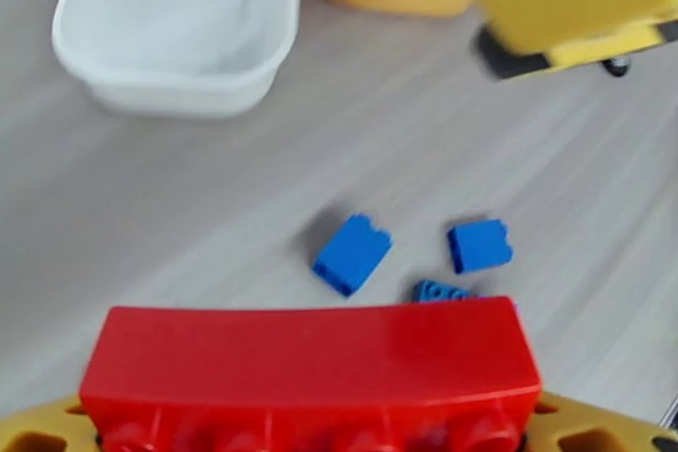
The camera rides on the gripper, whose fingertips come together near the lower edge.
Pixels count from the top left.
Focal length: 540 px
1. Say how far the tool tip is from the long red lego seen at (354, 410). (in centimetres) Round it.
3
